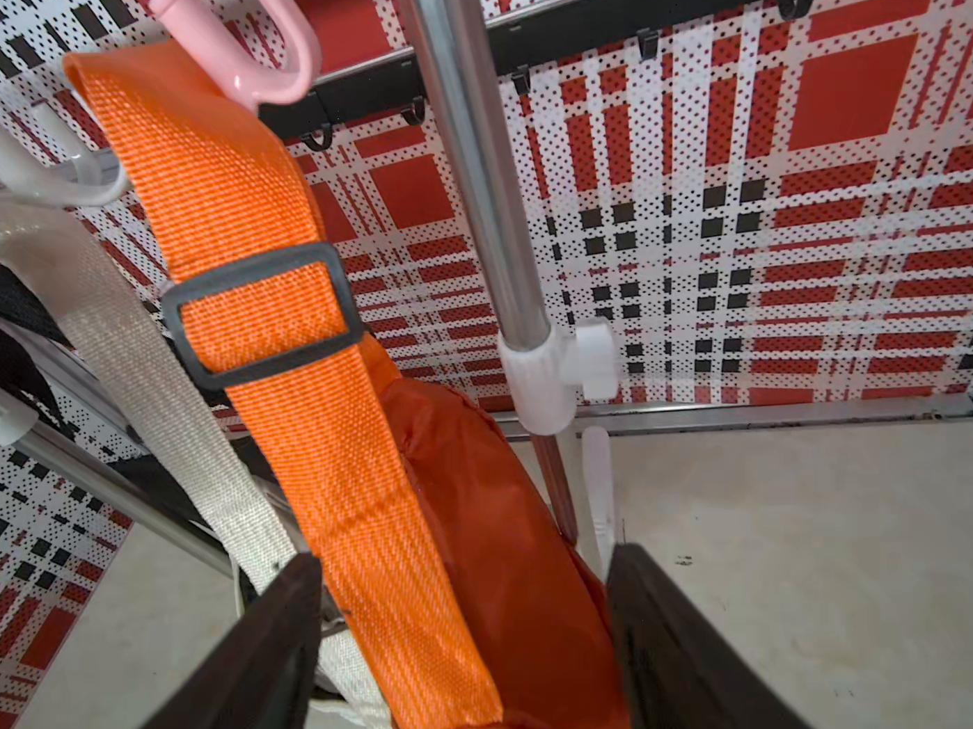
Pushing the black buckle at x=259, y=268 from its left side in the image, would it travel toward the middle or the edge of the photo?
the middle
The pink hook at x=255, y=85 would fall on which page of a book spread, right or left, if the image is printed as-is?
left
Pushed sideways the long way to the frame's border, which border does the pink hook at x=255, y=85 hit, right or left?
right
